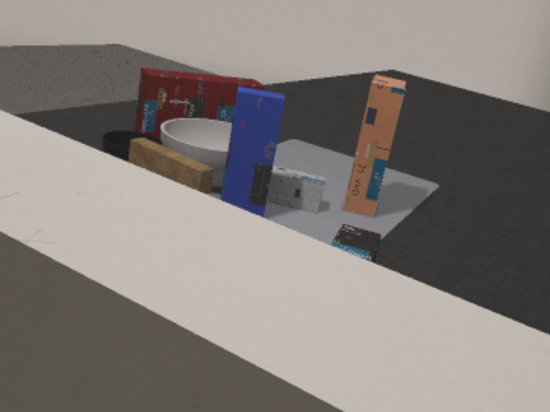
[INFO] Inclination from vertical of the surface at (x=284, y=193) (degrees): 0°
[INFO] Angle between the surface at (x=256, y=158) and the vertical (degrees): 0°
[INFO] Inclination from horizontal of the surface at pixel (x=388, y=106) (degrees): 90°
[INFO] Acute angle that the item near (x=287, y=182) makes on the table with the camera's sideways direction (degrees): 10°
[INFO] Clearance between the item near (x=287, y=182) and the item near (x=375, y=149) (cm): 2.7 cm
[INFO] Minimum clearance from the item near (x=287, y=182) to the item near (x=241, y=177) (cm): 3.5 cm
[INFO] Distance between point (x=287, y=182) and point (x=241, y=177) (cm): 7.6 cm
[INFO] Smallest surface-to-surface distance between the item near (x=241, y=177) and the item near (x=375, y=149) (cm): 10.6 cm
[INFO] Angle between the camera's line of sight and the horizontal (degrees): 21°
